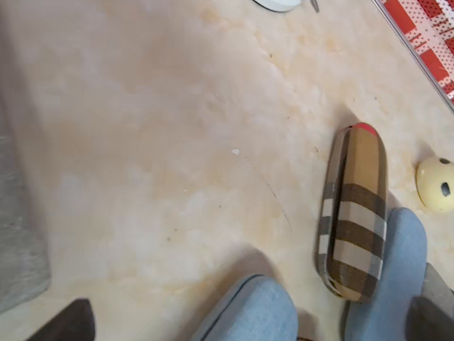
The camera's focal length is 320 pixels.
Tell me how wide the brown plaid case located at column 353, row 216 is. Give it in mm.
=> 58 mm
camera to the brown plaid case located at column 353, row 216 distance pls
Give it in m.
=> 0.281 m
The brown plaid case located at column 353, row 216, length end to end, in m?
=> 0.153 m
